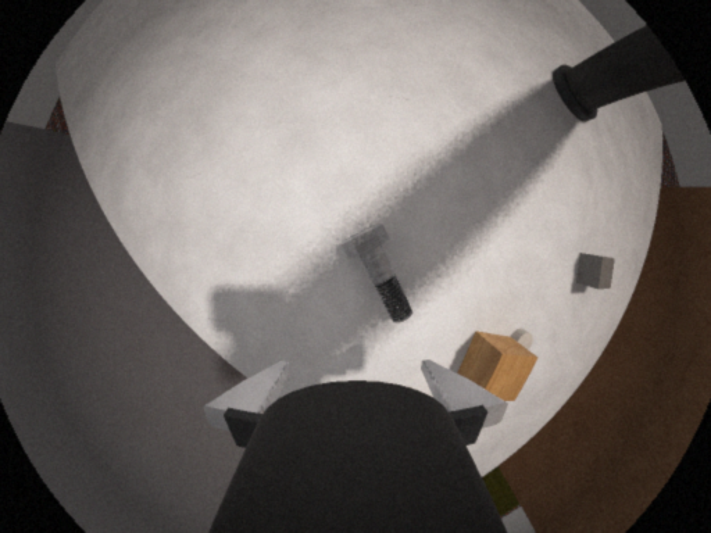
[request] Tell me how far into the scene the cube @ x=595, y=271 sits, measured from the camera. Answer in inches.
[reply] 7.0
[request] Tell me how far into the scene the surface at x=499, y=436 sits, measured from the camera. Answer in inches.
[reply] 9.7
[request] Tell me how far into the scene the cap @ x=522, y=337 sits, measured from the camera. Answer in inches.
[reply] 8.0
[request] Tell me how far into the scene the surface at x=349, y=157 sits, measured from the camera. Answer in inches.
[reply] 7.4
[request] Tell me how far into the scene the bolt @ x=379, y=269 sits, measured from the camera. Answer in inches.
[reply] 7.0
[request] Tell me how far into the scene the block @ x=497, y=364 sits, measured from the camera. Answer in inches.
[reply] 6.5
